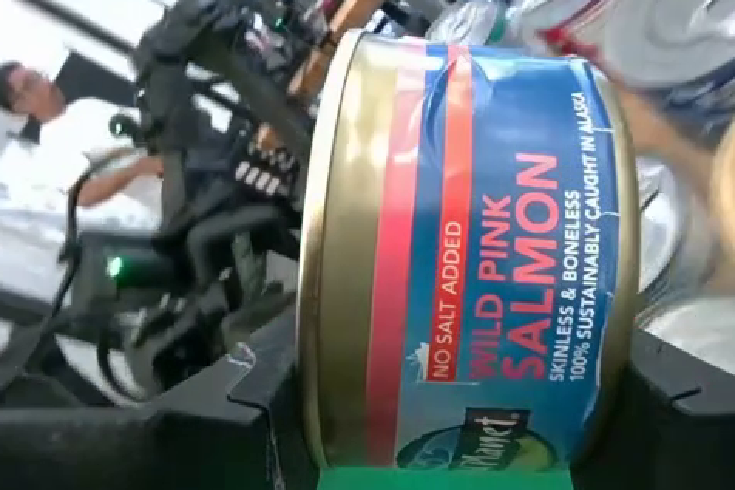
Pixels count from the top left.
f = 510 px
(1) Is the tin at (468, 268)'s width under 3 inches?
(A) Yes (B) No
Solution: (A) Yes
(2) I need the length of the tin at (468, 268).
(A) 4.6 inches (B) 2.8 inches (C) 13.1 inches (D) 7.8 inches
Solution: (B) 2.8 inches
